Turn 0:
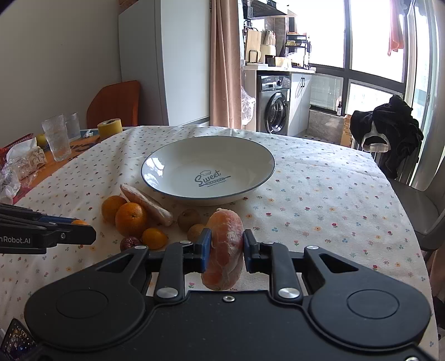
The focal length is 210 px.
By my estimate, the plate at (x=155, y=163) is thirty-three centimetres from the camera.
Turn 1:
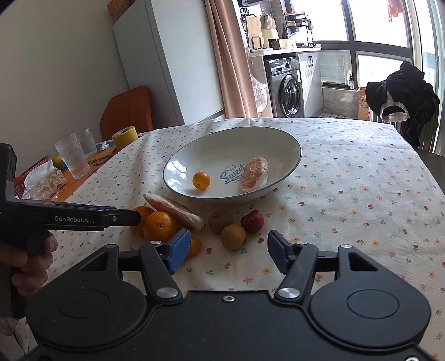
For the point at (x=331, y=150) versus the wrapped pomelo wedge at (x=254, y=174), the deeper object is the point at (x=331, y=150).
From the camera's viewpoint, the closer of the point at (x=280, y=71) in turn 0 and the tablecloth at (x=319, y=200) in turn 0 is the tablecloth at (x=319, y=200) in turn 0.
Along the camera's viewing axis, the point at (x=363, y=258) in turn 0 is nineteen centimetres out.
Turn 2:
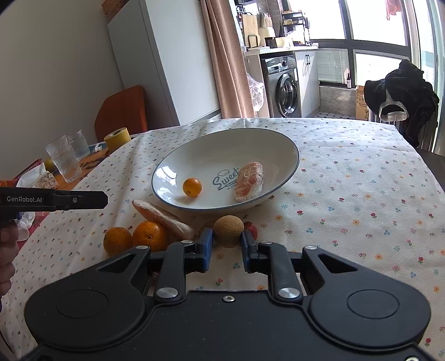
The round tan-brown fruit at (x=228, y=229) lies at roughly thirteen centimetres from the camera.
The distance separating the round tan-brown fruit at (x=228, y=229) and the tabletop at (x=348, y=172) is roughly twenty-two centimetres.
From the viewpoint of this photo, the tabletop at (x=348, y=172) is twenty-six centimetres away.
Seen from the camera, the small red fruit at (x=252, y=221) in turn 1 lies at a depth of twenty-two centimetres.
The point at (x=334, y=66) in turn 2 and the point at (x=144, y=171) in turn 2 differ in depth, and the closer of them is the point at (x=144, y=171) in turn 2.
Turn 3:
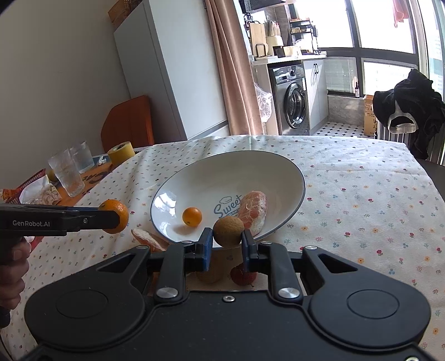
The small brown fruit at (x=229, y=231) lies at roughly fourteen centimetres from the camera.
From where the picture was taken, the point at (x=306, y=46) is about two hundred five centimetres away.
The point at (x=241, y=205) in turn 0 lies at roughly twenty-eight centimetres from the camera.
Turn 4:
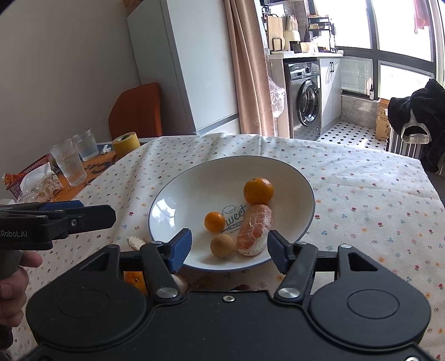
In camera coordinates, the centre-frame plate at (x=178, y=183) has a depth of thirty-one centimetres.
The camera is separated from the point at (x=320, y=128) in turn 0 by two hundred sixty centimetres.
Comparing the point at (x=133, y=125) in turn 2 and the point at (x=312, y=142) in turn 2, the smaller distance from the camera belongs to the point at (x=312, y=142) in turn 2.
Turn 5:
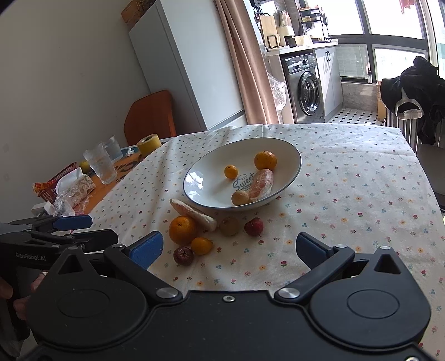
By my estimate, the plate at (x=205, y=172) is forty-one centimetres from the camera.
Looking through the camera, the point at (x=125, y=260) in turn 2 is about eight centimetres away.
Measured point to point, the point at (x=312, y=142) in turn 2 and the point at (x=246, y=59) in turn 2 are one hundred thirty-one centimetres apart.
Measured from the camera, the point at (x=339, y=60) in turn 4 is one hundred ninety-four centimetres away.
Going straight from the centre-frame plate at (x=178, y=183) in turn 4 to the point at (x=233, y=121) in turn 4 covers ninety-eight centimetres.
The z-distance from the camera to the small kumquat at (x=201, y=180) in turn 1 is twenty-nine centimetres.
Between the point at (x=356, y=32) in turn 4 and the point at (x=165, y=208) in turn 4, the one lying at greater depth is the point at (x=356, y=32) in turn 4.
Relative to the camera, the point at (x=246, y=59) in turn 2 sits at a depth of one hundred thirty-five centimetres.
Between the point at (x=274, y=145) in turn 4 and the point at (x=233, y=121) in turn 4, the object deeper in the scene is the point at (x=233, y=121) in turn 4.
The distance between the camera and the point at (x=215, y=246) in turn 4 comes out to twenty-one centimetres.
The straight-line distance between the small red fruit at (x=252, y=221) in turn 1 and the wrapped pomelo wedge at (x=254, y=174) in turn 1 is seven centimetres.
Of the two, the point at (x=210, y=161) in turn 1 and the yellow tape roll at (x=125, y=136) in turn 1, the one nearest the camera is the point at (x=210, y=161) in turn 1.
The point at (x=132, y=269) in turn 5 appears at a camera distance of seven centimetres.
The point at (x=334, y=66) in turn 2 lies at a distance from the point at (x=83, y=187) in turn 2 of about two hundred eighty-eight centimetres.
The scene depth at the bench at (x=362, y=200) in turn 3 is twenty-four centimetres.
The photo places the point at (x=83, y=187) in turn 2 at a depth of forty centimetres.
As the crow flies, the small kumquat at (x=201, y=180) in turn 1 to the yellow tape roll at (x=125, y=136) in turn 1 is forty-one centimetres.
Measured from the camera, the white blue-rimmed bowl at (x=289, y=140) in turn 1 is thirty-one centimetres away.
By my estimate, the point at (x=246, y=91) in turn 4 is one hundred fourteen centimetres from the camera.
